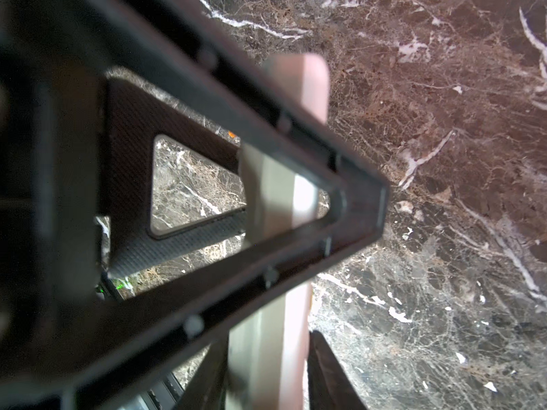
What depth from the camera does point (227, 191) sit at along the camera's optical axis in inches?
11.85

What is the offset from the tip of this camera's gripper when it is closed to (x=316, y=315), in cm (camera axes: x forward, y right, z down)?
(15.9, 5.1, 6.1)

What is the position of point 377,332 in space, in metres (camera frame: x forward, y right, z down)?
(0.233, 0.106, 0.122)

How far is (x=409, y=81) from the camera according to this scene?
0.837 feet

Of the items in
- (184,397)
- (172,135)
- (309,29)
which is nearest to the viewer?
(184,397)

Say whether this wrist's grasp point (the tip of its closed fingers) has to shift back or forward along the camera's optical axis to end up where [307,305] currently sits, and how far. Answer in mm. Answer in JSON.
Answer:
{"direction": "back", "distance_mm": 35}

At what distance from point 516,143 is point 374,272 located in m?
0.171

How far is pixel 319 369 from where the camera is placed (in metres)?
0.071

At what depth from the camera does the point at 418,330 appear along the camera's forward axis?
223 mm

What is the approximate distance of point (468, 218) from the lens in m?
0.224

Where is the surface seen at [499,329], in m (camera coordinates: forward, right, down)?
(0.207, 0.203, 0.104)

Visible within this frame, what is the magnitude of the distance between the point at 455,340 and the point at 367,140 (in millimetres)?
201

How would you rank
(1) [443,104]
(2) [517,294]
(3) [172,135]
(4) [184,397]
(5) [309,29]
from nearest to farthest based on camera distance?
(4) [184,397], (3) [172,135], (2) [517,294], (1) [443,104], (5) [309,29]

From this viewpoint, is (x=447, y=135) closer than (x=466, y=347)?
No

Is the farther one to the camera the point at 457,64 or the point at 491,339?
the point at 457,64

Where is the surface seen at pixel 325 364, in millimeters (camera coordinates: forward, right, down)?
(71, 16, 47)

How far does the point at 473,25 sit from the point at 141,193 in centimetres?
34.2

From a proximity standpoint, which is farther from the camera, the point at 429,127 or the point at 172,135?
the point at 429,127

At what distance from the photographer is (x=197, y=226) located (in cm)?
9.2

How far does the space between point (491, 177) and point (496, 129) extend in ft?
0.144

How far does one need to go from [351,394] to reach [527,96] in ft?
1.003

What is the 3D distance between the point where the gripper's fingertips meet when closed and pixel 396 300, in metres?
0.192

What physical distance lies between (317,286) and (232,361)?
0.205 meters

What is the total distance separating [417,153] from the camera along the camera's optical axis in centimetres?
24.4

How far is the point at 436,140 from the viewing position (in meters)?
0.241

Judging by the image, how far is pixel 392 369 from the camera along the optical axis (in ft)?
0.738

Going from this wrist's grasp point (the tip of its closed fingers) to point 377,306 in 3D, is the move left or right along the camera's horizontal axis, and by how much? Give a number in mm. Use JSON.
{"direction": "right", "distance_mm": 110}
